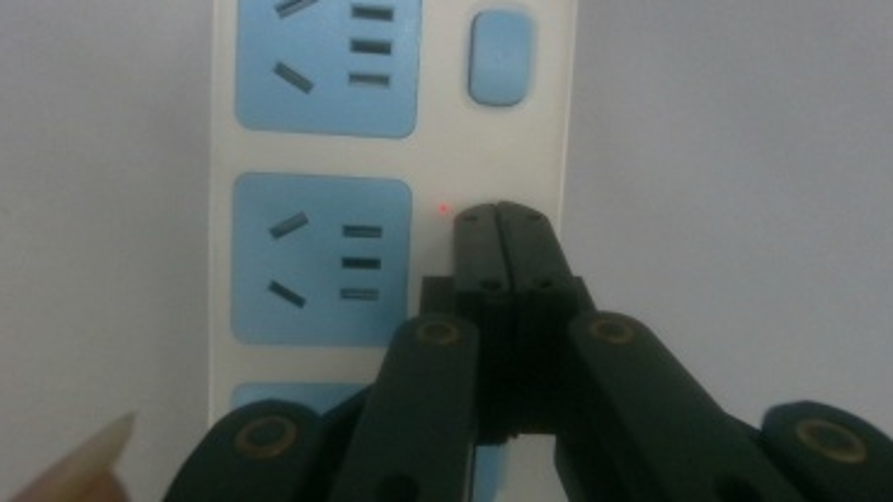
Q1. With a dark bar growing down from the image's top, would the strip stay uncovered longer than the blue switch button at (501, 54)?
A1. Yes

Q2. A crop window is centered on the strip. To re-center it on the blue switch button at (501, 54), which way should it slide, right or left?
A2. Right

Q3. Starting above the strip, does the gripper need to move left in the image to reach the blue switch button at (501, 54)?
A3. No

